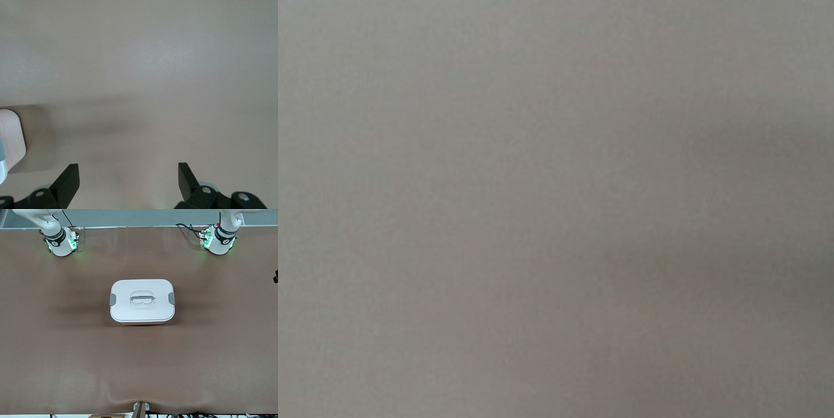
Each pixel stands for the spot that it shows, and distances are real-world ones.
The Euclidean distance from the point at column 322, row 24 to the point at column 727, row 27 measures 290mm.
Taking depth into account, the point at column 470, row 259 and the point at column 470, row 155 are 79mm apart.
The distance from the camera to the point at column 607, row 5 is 587mm.
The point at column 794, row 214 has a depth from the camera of 621mm.
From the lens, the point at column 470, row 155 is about 616mm away.
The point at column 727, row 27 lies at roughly 589mm from the camera.
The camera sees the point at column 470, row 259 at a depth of 634mm.
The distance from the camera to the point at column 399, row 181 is 621mm.
